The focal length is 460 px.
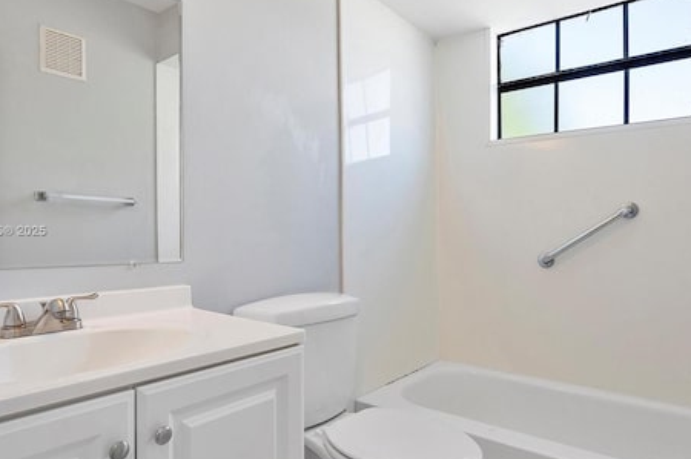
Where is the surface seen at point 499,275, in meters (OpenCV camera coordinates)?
(0.79, 0.24, 2.35)

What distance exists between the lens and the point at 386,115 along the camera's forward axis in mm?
2179

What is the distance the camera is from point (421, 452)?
4.14 feet

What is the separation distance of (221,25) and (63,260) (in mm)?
866

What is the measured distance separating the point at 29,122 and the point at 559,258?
2113 mm

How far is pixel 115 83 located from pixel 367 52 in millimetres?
1177

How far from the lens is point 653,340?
1.95 meters

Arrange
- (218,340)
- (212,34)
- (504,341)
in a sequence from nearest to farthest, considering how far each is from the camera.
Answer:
1. (218,340)
2. (212,34)
3. (504,341)

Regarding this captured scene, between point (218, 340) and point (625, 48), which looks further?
point (625, 48)

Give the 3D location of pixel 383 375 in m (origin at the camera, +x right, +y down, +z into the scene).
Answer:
(0.17, 0.67, 2.10)

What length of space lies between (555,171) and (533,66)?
0.61 metres

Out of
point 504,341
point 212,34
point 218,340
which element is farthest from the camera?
point 504,341

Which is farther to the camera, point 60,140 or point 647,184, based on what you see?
point 647,184

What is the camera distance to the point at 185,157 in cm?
136

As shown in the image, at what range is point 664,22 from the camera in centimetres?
208

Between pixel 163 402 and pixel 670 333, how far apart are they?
203cm

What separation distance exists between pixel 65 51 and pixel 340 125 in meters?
1.04

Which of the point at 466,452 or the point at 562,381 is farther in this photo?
the point at 562,381

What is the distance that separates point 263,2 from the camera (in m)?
1.62

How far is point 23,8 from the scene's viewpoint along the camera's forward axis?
1.08 m

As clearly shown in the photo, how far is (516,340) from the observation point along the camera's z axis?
90.4 inches

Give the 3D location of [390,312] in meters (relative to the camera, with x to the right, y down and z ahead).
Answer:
(0.21, 0.39, 2.17)

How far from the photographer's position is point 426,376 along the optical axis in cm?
223
